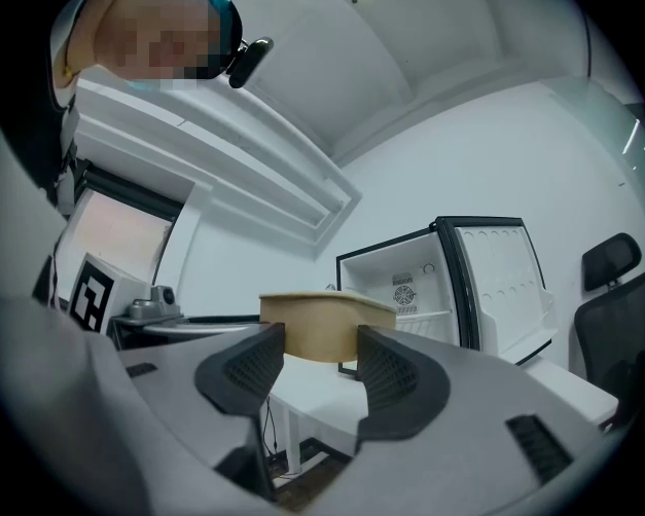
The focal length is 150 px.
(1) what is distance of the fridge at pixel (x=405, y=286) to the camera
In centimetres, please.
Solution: Somewhere near 62.8 cm.
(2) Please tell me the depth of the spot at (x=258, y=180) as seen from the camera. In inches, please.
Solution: Looks like 40.0 in.
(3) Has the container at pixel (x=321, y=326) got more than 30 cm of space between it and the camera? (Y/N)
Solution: N
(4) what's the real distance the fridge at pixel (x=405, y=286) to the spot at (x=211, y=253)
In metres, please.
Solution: approx 1.009 m
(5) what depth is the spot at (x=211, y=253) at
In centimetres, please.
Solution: Close to 76.4 cm.
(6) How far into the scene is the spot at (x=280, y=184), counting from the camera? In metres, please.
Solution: Looks like 1.100 m.
